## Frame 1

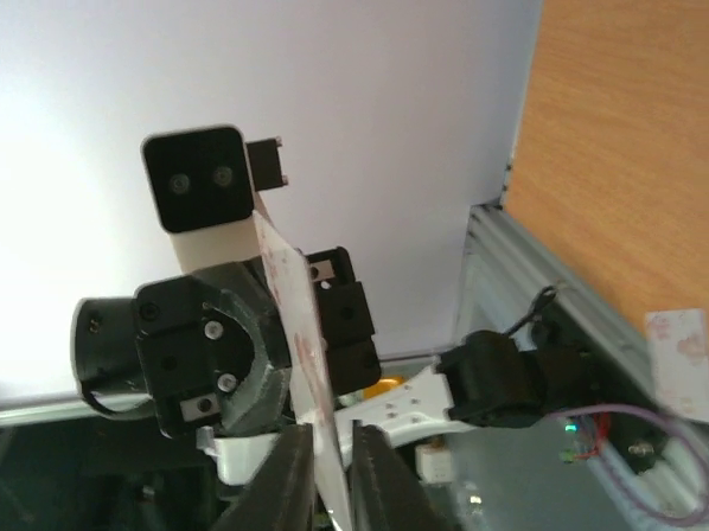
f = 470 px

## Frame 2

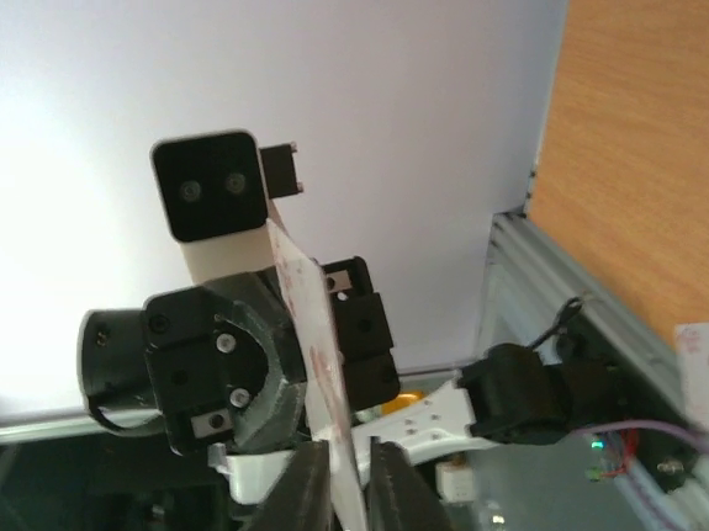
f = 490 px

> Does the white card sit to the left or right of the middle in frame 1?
right
